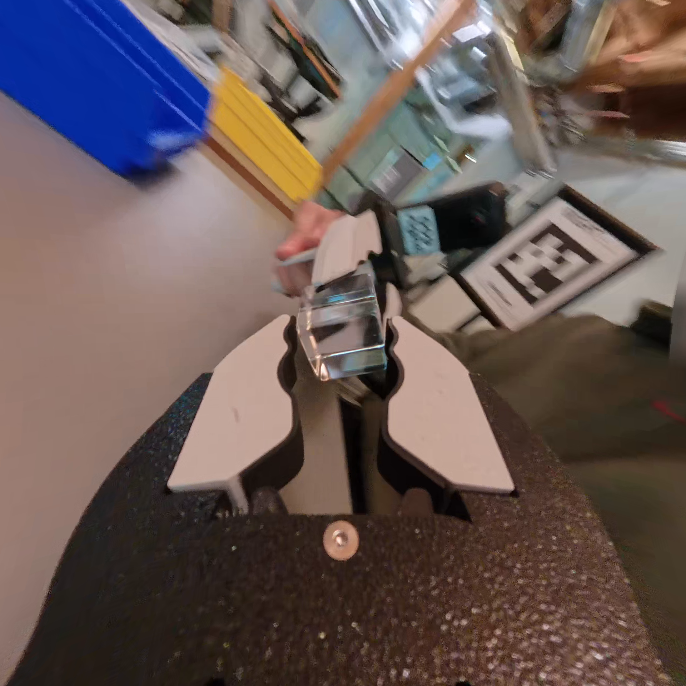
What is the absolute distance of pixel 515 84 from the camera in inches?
108.09

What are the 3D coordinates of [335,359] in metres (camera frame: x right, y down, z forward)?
(-0.003, 0.008, 0.131)

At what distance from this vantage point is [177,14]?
3.22 meters

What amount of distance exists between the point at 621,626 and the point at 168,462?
86mm

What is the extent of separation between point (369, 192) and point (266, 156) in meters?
0.65

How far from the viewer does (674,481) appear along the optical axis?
238 millimetres

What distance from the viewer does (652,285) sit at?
84.69 inches

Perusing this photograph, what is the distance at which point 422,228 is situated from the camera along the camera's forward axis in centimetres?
24.5

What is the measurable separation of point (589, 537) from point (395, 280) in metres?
0.20

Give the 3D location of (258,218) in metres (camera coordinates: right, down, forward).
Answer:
(-0.159, -0.233, 0.540)

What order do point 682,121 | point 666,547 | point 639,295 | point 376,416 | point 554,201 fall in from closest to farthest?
point 666,547, point 376,416, point 554,201, point 639,295, point 682,121

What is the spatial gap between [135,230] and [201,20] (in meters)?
4.84

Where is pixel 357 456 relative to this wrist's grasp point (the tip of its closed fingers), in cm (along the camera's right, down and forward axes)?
(1.7, 13.9, 18.4)

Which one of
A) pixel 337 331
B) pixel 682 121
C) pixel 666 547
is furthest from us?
pixel 682 121

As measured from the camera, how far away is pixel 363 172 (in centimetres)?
498.5

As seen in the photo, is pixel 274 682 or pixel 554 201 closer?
pixel 274 682

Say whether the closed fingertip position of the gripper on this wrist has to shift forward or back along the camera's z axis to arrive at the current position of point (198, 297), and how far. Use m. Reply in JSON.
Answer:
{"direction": "forward", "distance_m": 0.136}

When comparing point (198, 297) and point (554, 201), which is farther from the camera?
point (554, 201)

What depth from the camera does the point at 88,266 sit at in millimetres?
213

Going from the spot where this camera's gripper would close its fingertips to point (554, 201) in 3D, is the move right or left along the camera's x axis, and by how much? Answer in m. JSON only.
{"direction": "right", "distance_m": 0.491}

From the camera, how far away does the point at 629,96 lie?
2.58 m

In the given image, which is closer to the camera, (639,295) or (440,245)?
(440,245)

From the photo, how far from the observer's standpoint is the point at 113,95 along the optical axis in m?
0.26

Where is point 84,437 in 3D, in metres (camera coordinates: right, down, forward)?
(-0.134, 0.049, 0.149)

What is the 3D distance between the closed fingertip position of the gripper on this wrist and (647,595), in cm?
29.7

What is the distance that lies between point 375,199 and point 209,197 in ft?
1.13

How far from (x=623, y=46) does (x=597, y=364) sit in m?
4.18
